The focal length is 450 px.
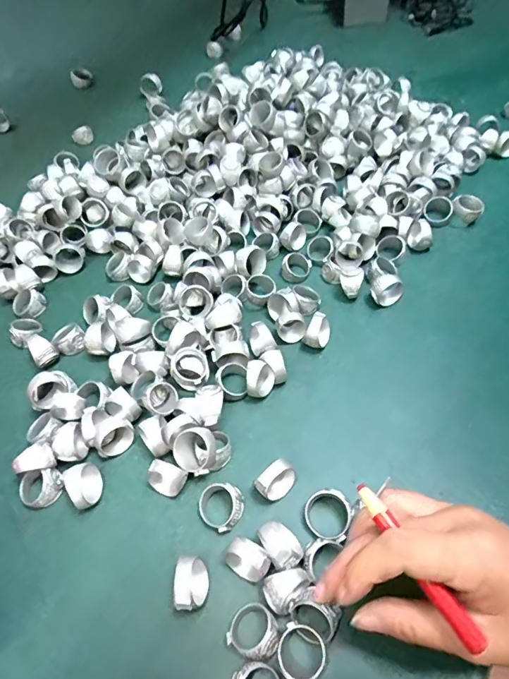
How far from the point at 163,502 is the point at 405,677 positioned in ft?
0.530

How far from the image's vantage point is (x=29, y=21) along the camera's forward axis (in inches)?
34.93

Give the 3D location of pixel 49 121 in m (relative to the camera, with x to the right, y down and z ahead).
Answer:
(-0.268, -0.285, 0.584)

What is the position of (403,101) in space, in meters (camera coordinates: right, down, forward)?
(0.155, -0.246, 0.463)

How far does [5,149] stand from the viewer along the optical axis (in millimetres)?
550

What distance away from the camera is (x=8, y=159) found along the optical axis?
21.13 inches

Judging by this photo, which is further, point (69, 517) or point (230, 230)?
point (230, 230)

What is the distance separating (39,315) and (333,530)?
29.5 centimetres

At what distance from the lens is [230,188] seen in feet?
1.386

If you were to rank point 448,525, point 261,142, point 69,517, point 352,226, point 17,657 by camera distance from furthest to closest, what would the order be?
point 261,142 → point 352,226 → point 69,517 → point 17,657 → point 448,525

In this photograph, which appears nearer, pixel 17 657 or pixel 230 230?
pixel 17 657

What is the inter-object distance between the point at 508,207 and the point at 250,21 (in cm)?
49.9

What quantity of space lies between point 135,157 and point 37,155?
0.176 meters

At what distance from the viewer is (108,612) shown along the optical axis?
0.254 metres

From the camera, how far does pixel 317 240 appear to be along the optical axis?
0.400 metres

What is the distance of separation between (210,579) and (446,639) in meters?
0.128

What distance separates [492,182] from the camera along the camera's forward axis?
1.477 ft

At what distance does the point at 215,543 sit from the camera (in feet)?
0.876

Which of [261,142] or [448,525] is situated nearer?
[448,525]

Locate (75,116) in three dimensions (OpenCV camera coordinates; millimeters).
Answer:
(-235, -293, 588)

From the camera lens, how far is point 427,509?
0.215 meters

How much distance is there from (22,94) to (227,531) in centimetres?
64.8

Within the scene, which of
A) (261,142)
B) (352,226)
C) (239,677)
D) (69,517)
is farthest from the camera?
(261,142)
